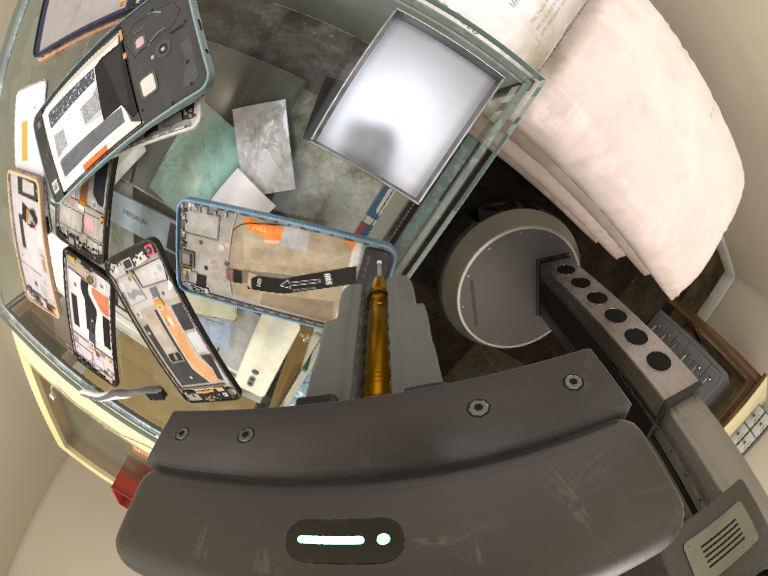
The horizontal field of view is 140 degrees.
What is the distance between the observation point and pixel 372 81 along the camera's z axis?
0.148 metres

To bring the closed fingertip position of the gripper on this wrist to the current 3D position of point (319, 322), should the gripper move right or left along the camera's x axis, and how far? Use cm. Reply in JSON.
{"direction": "left", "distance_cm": 4.3}

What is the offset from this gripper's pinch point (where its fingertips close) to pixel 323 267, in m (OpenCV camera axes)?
(-0.036, -0.018, 0.045)

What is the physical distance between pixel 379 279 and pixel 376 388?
76mm

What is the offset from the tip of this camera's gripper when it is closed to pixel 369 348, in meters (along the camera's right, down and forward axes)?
(-0.003, 0.017, -0.041)

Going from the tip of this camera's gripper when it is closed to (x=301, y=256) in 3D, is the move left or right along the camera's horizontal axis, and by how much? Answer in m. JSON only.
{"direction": "left", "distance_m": 0.050}

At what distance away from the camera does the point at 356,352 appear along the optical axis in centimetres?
10.5

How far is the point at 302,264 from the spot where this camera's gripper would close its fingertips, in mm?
70

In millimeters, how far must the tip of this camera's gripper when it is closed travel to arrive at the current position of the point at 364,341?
36

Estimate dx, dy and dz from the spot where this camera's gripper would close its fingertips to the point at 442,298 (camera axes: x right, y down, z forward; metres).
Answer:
(0.207, 0.032, 0.933)

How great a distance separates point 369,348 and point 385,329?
0.041 feet

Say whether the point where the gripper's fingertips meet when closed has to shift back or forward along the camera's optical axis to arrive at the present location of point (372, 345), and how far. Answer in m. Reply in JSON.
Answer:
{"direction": "back", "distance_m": 0.041}

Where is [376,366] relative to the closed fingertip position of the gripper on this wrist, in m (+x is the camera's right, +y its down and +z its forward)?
(0.000, 0.021, -0.052)

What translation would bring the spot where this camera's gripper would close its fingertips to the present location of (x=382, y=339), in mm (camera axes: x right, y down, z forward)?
(2, 14, -38)

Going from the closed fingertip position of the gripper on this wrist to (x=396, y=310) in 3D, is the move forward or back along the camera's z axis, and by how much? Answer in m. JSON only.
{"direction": "back", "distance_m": 0.033}

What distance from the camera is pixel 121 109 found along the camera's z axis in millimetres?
119

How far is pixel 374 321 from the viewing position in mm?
125

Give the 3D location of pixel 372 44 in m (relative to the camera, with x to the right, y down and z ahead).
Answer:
(-0.006, -0.126, 0.128)

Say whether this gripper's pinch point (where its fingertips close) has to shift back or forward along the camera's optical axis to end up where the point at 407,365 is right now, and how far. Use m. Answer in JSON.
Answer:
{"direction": "back", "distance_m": 0.063}
